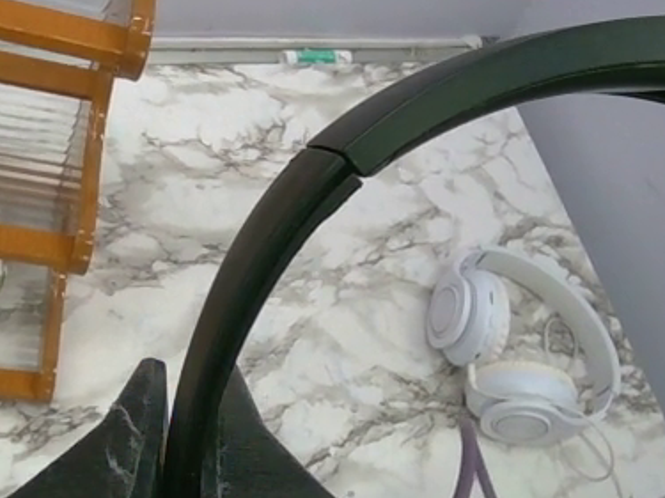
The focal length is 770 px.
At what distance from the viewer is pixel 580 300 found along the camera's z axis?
78.4cm

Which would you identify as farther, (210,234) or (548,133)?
(548,133)

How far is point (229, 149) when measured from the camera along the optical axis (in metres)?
0.724

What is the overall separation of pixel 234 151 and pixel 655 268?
465 millimetres

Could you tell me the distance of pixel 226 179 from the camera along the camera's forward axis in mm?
706

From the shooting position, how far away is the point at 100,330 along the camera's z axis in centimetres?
58.6

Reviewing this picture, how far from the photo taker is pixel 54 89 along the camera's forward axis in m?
0.483

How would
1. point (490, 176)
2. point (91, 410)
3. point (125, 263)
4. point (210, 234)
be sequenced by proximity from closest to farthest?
point (91, 410)
point (125, 263)
point (210, 234)
point (490, 176)

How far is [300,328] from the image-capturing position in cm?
66.9

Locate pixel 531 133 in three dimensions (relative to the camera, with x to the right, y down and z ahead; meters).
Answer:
(0.234, -0.138, 0.970)

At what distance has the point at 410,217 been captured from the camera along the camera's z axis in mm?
786

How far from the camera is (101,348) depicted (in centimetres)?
58.0

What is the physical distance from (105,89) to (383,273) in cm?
35.8

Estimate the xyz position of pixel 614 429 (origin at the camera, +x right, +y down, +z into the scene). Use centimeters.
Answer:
(26.9, 17.6, 77.7)

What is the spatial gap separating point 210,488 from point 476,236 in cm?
74.8

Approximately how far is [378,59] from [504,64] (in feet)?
2.614

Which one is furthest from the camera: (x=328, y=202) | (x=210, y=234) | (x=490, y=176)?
(x=490, y=176)

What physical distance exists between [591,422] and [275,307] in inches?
11.50

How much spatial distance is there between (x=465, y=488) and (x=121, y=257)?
35.3 centimetres

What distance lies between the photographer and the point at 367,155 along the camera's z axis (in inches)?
3.76

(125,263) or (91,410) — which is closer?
(91,410)

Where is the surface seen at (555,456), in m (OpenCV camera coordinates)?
(0.202, 0.192, 0.731)

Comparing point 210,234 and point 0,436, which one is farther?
point 210,234
